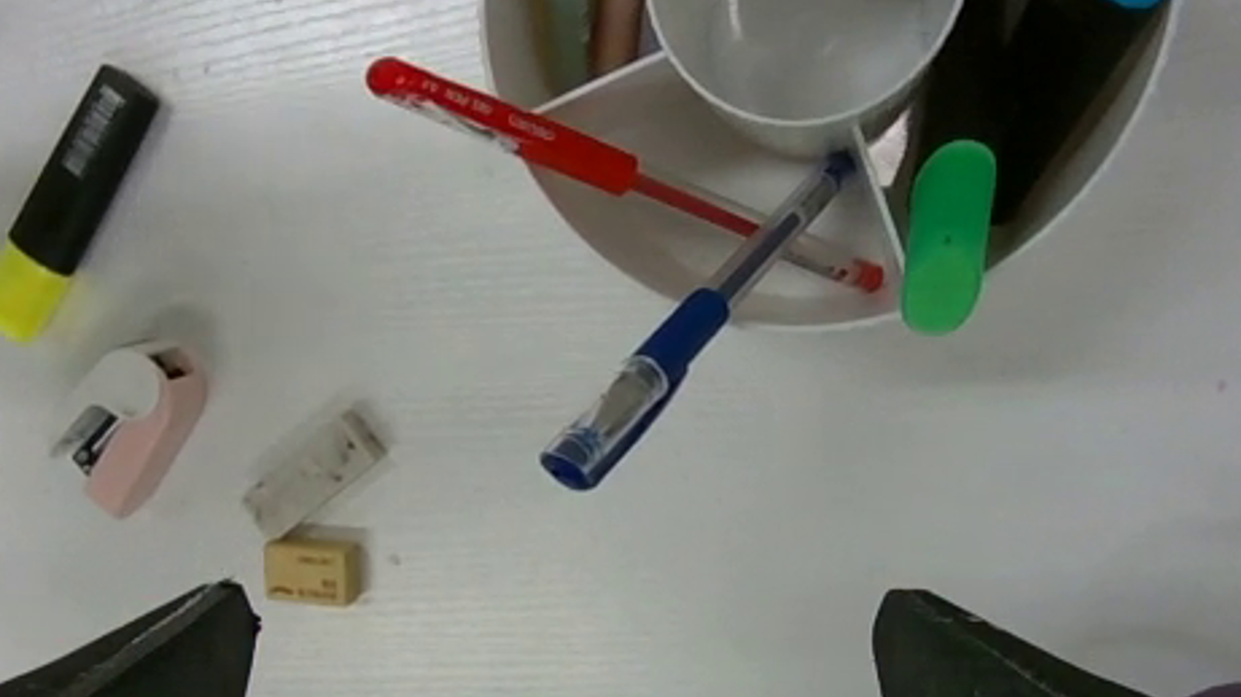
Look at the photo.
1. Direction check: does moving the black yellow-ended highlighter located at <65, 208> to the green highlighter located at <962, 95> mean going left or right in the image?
right
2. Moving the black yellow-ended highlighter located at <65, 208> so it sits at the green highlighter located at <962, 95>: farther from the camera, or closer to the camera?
closer
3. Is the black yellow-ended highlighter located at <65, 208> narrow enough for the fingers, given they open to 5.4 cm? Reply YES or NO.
YES
